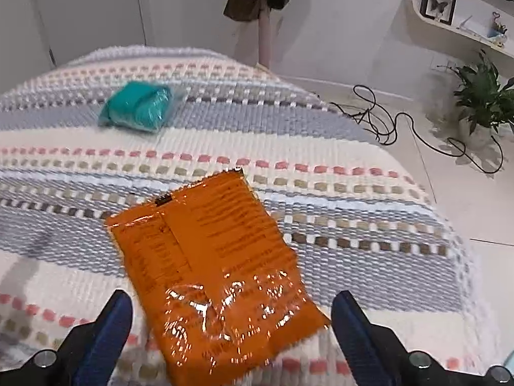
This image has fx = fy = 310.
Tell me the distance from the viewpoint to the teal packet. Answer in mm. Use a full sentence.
From the lens, the teal packet is about 215 millimetres away.

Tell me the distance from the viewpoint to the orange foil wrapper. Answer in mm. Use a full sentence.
From the lens, the orange foil wrapper is about 145 millimetres away.

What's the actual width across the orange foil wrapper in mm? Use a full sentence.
For the orange foil wrapper, the width is 77 millimetres.

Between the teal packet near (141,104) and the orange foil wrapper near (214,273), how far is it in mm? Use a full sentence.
Between the orange foil wrapper near (214,273) and the teal packet near (141,104), the distance is 144 millimetres.

